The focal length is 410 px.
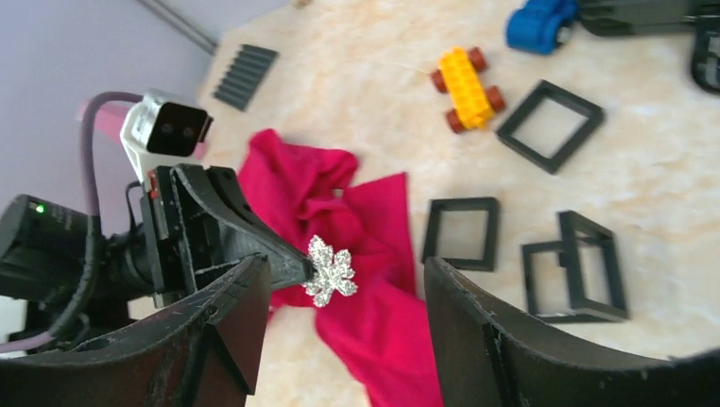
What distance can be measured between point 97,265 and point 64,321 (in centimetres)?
5.1

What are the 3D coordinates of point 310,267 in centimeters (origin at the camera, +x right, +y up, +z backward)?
(-3.1, -3.9, -25.1)

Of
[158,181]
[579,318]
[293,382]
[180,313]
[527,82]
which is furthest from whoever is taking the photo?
[293,382]

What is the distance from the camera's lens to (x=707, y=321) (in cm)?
28.5

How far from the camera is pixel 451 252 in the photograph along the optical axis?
414mm

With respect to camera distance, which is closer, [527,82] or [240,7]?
[527,82]

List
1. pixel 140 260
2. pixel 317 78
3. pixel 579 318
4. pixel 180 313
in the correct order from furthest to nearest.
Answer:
pixel 317 78 → pixel 579 318 → pixel 140 260 → pixel 180 313

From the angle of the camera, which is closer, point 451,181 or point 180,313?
point 180,313

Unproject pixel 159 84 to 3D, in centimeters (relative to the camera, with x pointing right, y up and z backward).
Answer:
(-43.6, 25.8, -87.9)

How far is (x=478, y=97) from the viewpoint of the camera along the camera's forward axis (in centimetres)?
42.9

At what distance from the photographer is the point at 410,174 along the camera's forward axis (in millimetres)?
481

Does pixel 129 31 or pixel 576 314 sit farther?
pixel 129 31

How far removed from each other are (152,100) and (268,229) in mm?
123

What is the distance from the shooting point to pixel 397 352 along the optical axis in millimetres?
385

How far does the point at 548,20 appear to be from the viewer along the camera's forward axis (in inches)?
16.12

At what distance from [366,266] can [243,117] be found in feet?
1.432

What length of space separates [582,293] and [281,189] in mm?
348

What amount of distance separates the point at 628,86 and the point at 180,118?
0.386 meters

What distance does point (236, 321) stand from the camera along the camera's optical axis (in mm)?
106

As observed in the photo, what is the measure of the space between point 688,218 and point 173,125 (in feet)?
1.291

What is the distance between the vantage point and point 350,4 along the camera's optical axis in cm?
68.2

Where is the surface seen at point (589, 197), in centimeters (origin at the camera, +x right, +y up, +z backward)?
(20.1, 0.5, -35.8)

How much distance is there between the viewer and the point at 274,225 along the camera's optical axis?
0.493 meters
